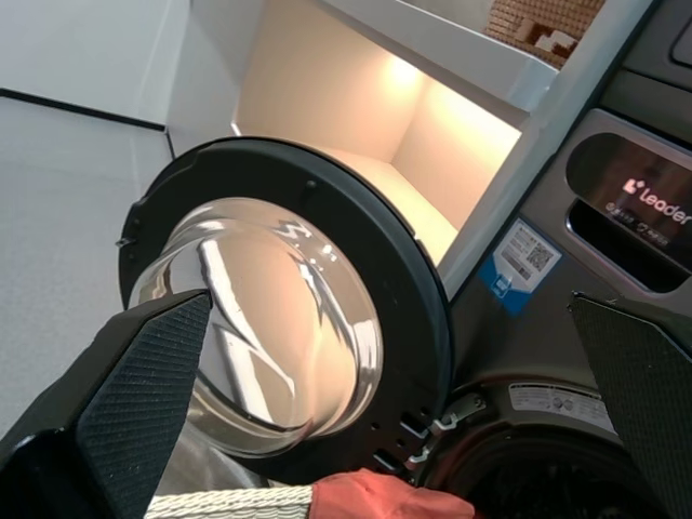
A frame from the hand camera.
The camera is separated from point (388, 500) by 437 millimetres.
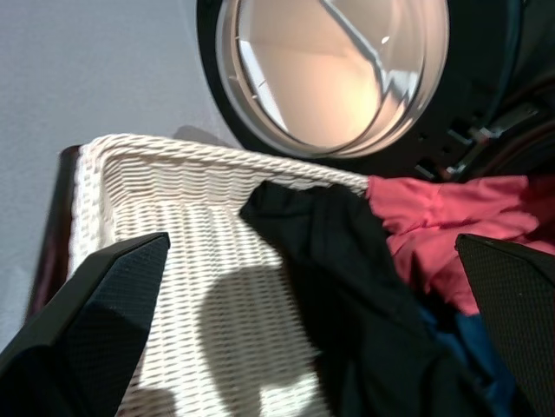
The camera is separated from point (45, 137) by 677 millimetres.
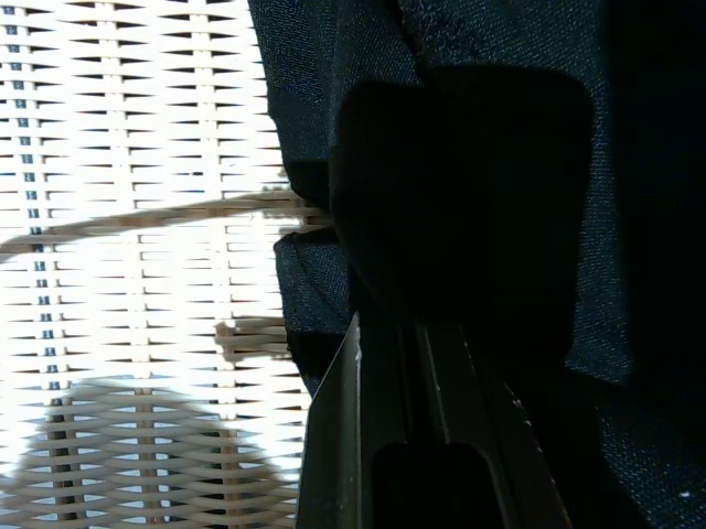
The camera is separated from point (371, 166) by 120 millimetres.
